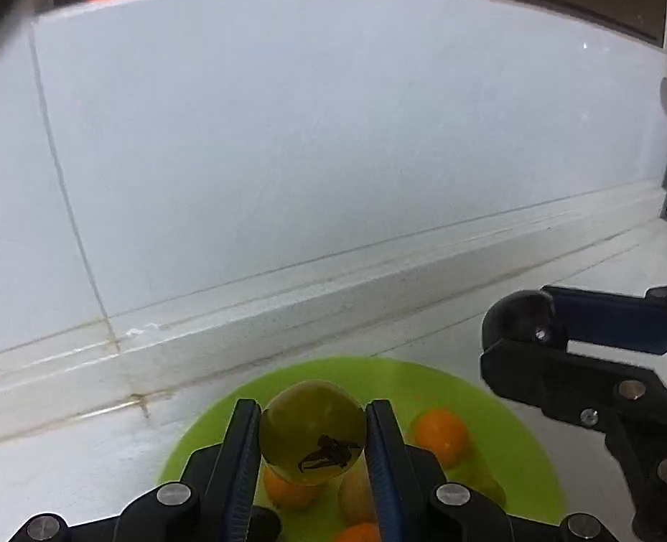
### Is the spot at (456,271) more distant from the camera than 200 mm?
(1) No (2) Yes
(2) Yes

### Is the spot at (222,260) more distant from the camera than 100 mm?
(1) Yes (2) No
(1) Yes

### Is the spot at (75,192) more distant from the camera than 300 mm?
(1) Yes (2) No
(2) No

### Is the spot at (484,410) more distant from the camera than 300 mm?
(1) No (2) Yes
(1) No

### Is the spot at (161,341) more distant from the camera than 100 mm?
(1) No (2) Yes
(2) Yes

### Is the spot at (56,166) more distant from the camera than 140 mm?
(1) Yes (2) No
(1) Yes

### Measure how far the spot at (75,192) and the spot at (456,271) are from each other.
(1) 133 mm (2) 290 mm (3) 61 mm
(2) 290 mm

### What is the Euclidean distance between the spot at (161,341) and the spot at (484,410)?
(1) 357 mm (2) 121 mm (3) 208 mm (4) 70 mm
(3) 208 mm

